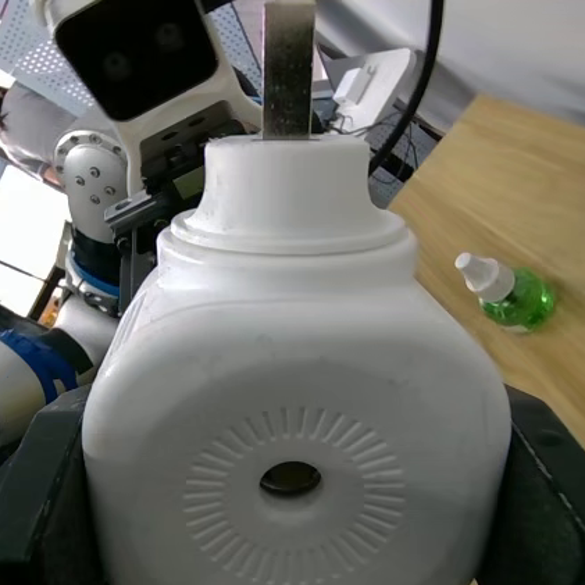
* **est. length of the bottle at [516, 298]:** 3.0in
* **the small white cap at [488, 278] real width:** 1.1in
* **length (the small white cap at [488, 278]):** 1.7in
* **the bottle at [516, 298] span across:** 1.5in
